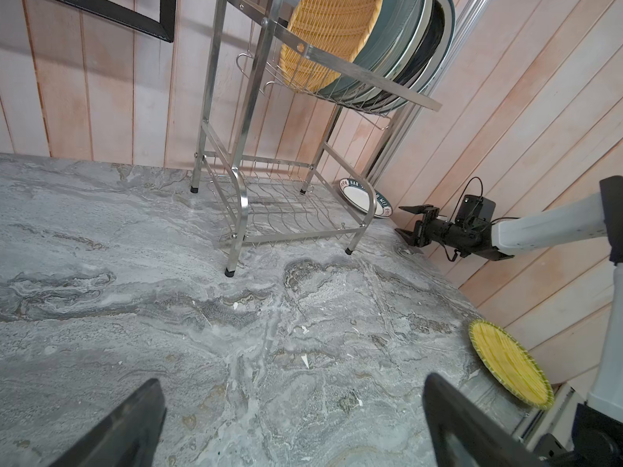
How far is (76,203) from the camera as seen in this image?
406 mm

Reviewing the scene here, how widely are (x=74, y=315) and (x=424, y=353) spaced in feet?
1.790

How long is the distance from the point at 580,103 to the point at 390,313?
603 millimetres

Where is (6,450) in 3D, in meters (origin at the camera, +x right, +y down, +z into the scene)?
(-0.263, 0.175, 0.203)

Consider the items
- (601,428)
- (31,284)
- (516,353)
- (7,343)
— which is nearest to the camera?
(7,343)

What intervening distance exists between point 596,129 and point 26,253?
3.423 ft

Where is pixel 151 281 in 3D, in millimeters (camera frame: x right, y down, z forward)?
(-235, 66, 367)

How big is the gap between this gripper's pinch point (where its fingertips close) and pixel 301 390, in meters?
0.293

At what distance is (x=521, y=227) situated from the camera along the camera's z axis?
518 millimetres

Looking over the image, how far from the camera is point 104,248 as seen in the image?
37.1 cm

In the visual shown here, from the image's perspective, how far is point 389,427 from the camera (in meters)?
0.366

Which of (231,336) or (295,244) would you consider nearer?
(231,336)

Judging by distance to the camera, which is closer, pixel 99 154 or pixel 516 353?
pixel 99 154

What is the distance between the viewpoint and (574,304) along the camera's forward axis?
62.3 cm

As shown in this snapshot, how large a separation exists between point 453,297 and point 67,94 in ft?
2.977

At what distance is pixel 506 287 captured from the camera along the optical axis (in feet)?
2.340

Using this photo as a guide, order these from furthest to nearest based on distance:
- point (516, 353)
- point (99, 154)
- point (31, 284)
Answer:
1. point (516, 353)
2. point (99, 154)
3. point (31, 284)

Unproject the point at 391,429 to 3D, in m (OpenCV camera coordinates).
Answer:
(0.109, 0.254, 0.364)

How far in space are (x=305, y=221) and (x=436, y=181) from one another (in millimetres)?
471

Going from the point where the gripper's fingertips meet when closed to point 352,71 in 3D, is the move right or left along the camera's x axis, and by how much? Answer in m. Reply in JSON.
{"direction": "right", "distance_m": 0.052}

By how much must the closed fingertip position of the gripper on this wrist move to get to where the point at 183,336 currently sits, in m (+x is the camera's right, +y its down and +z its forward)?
(-0.162, 0.075, 0.238)

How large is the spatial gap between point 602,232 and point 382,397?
1.260ft

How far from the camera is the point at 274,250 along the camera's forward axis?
0.524 meters

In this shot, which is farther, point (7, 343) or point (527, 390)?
point (527, 390)

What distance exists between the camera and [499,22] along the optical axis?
2.355 ft

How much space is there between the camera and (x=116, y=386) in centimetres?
26.5

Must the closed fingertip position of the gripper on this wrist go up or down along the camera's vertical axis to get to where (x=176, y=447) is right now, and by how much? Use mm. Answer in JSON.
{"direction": "down", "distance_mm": 152}
